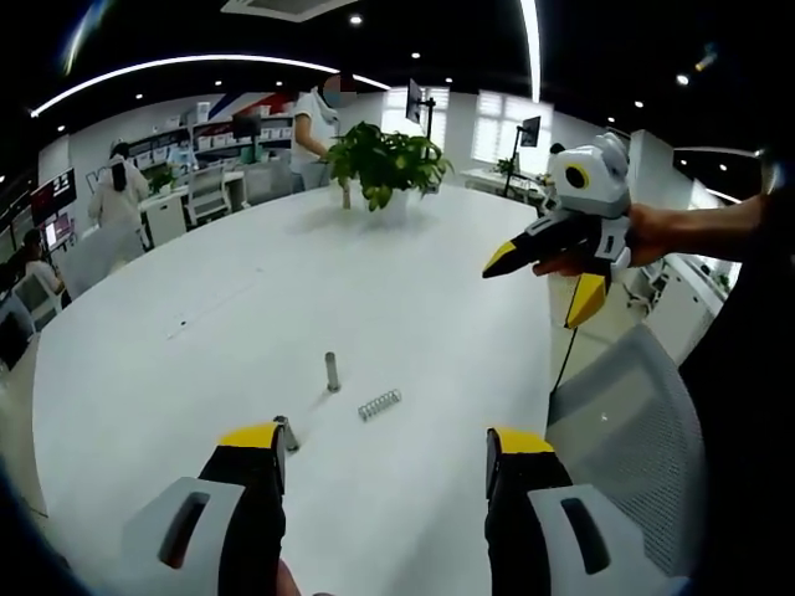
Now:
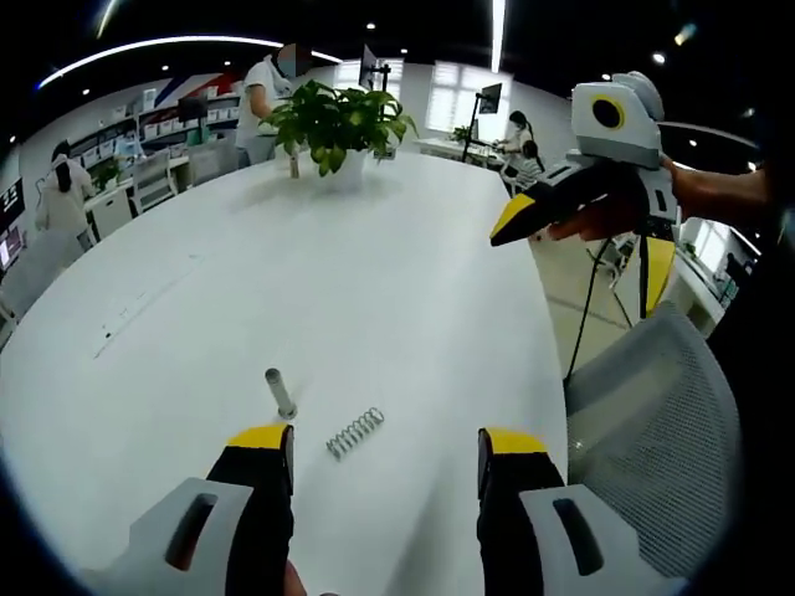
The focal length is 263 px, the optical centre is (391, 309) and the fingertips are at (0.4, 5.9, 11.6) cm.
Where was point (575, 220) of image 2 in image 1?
[555, 260]
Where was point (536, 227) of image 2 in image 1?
[517, 266]
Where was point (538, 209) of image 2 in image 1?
[519, 253]
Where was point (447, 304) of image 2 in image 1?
[466, 325]
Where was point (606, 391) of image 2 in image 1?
[584, 403]
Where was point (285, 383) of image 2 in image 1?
[336, 364]
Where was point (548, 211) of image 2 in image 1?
[530, 254]
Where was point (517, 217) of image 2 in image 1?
[502, 258]
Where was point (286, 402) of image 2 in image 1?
[334, 380]
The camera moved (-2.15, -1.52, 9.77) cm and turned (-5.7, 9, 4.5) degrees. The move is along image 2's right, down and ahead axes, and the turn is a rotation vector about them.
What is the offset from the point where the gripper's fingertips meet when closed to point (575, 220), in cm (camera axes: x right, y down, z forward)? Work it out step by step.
In image 1: (555, 260)
Lens distortion: too large to triangulate
Estimated depth ≈ 17.2 cm
Right of the camera ≈ 15.5 cm
Down from the camera ≈ -7.5 cm
From the fingertips = (right, down, depth) - fingertips = (15.5, -7.5, 17.2) - (0.4, 5.9, 11.6) = (15.1, -13.4, 5.6) cm
Between the fingers? no
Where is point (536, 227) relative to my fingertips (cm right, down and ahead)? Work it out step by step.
In image 1: (517, 266)
Lens distortion: too large to triangulate
Estimated depth ≈ 16.8 cm
Right of the camera ≈ 10.8 cm
Down from the camera ≈ -6.1 cm
From the fingertips = (right, down, depth) - fingertips = (10.8, -6.1, 16.8) - (0.4, 5.9, 11.6) = (10.4, -12.0, 5.2) cm
Between the fingers? no
